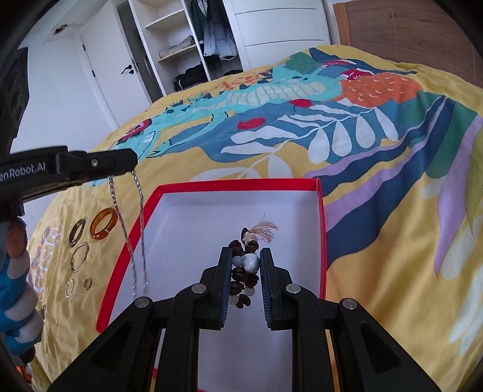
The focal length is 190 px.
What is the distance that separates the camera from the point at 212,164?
11.67 inches

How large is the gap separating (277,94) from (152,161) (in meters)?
0.397

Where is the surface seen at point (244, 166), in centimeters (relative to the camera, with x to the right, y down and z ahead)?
(-0.3, -5.9, 27.3)

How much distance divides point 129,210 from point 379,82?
2.029 ft

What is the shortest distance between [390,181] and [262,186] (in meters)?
0.160

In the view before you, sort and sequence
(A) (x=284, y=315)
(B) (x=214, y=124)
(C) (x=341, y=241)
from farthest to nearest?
(B) (x=214, y=124)
(C) (x=341, y=241)
(A) (x=284, y=315)

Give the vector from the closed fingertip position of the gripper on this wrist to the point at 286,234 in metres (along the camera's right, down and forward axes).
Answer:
(0.040, -0.007, 0.053)

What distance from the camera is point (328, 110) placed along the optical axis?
336 mm

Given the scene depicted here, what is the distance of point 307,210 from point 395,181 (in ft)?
0.402

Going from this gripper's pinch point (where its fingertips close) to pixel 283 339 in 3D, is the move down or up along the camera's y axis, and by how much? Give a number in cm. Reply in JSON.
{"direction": "down", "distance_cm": 7.2}

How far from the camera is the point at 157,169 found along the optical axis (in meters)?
0.347

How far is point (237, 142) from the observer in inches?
12.64

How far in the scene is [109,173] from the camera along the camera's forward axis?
0.105 meters

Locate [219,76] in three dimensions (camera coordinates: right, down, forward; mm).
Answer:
(-249, -1215, 1429)

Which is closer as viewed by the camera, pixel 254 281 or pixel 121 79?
pixel 254 281

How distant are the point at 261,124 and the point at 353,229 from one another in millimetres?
278

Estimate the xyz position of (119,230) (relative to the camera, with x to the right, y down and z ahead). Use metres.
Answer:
(-0.212, 0.042, 0.260)

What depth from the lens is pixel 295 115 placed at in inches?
13.70

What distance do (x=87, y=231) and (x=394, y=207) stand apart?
0.521 m

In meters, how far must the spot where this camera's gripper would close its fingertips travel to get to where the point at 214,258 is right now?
0.071

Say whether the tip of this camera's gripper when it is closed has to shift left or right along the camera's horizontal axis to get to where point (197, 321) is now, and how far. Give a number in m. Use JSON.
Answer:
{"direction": "left", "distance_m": 0.021}

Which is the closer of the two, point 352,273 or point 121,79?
point 352,273

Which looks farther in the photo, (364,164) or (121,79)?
(121,79)

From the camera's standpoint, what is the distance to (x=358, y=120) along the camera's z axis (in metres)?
0.281

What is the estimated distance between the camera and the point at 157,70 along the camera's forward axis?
106.0cm

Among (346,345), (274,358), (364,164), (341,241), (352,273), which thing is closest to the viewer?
(346,345)

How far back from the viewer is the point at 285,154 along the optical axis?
0.264 metres
